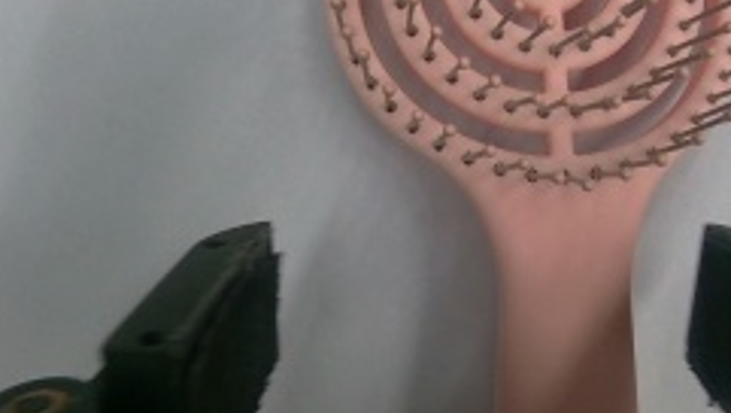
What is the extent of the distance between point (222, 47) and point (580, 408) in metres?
0.087

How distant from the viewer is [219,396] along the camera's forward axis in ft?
0.243

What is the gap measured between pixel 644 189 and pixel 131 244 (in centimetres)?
9.0

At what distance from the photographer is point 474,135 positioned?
0.102 metres

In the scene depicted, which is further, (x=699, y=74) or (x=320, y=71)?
(x=320, y=71)

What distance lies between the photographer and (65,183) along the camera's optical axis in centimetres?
12.6

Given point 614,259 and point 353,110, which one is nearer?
point 614,259

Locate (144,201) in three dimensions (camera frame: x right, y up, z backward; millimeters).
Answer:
(-40, 1, -125)

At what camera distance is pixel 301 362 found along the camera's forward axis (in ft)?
0.406

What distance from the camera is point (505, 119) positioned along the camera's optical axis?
0.333ft

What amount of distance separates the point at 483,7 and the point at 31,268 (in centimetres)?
9.4

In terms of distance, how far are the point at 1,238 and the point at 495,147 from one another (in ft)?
0.302

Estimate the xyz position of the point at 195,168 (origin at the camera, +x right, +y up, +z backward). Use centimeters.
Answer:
(-3.1, 0.7, -12.4)

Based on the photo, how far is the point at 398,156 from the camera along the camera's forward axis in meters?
0.121

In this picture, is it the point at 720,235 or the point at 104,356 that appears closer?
the point at 104,356

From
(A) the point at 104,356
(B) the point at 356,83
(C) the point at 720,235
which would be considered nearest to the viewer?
(A) the point at 104,356

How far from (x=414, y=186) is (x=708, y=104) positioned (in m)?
0.052

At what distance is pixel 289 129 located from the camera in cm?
12.3

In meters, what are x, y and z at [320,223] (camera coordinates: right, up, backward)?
(-0.008, -0.003, -0.123)

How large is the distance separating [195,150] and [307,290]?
0.033 m

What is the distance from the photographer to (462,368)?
0.122 metres

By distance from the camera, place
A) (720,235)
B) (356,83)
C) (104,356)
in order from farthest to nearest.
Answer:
1. (356,83)
2. (720,235)
3. (104,356)

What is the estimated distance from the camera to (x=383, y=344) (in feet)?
0.402
